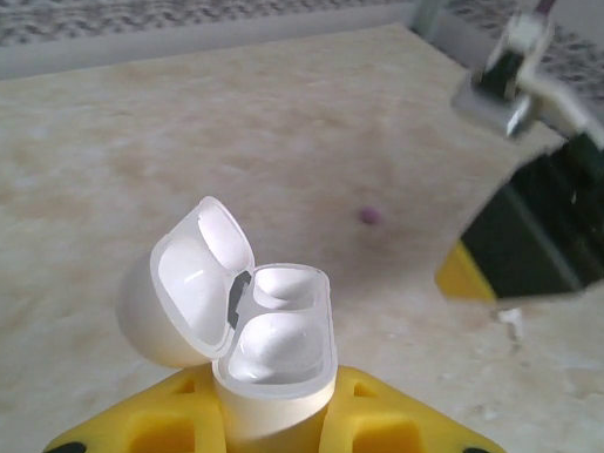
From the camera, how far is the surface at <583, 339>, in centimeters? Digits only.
46.6
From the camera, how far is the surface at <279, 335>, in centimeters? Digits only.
8.6
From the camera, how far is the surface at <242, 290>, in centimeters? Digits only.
9.9
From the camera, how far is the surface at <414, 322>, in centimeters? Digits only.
43.7
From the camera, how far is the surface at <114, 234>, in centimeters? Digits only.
43.0
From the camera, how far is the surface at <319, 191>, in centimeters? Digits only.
53.2
